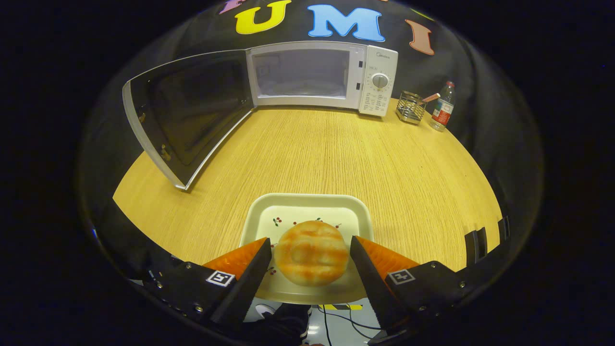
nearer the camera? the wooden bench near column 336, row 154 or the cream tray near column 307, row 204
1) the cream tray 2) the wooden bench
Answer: 1
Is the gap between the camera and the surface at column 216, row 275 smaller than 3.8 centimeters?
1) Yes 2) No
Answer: 2
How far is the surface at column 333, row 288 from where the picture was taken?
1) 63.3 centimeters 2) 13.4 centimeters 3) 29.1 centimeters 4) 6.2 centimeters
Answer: 2
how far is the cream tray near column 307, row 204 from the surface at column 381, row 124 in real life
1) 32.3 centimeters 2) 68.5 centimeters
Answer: 1
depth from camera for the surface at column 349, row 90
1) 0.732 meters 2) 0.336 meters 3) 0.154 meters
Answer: 2
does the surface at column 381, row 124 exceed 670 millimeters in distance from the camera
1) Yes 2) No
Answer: 2
